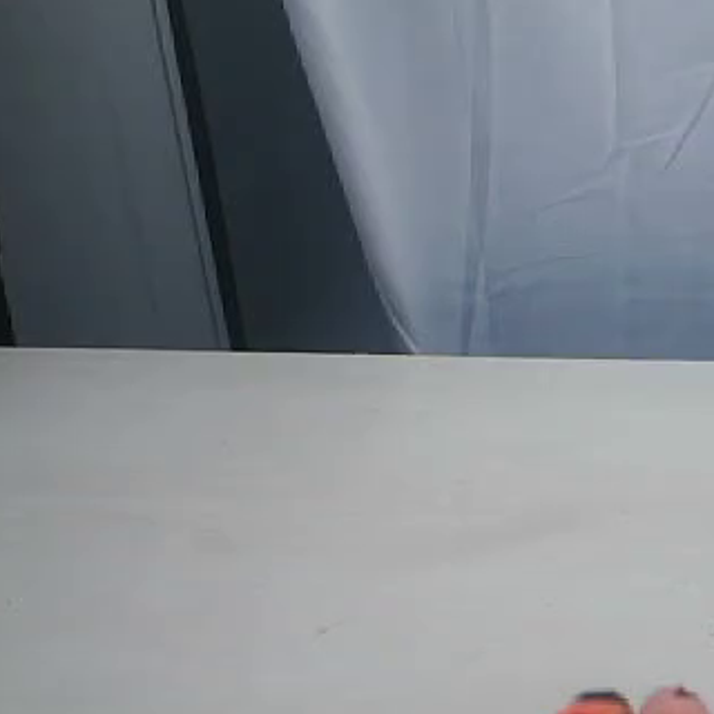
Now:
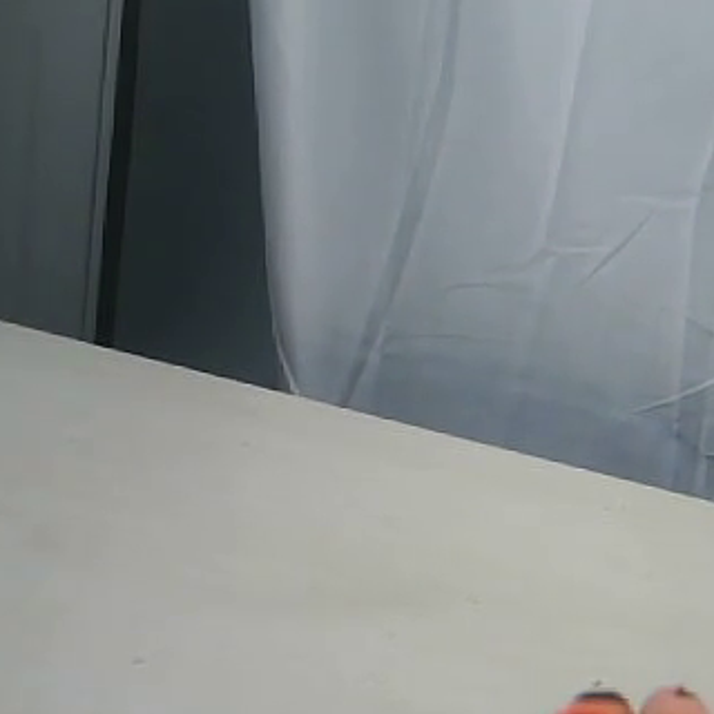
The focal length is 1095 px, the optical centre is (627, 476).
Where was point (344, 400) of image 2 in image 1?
[463, 347]
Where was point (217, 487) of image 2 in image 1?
[361, 457]
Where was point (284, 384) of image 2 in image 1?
[402, 346]
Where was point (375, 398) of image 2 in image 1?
[491, 338]
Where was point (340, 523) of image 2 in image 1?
[480, 465]
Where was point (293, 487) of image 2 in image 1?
[430, 441]
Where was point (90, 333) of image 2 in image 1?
[223, 342]
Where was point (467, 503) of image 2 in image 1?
[597, 418]
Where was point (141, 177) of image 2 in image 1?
[228, 181]
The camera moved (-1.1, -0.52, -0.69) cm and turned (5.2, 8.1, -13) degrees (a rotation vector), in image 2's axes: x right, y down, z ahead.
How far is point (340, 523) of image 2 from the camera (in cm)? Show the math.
Match in image 1: (480, 465)
Lens distortion: small
Corrected for the turn = (480, 465) rotated by (-5.2, -8.1, 13) degrees = (314, 513)
Disparity in x = 314 - 340 = -26 px
Pixels from centre = 314 - 627 = -313 px
Depth = (focal length × move right - pixels from centre × move ahead) / disparity = (1095 × (-1.1) - (-313) × (-0.69)) / (-26) = (-1204.5 - 215.97) / (-26) = -1420.47 / (-26) = 54.6 cm
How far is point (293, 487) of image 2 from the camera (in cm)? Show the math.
Match in image 1: (430, 441)
Lens distortion: small
Corrected for the turn = (430, 441) rotated by (-5.2, -8.1, 13) degrees = (268, 477)
Disparity in x = 268 - 293 = -25 px
Pixels from centre = 268 - 627 = -359 px
Depth = (focal length × move right - pixels from centre × move ahead) / disparity = (1095 × (-1.1) - (-359) × (-0.69)) / (-25) = (-1204.5 - 247.71) / (-25) = -1452.21 / (-25) = 58.1 cm
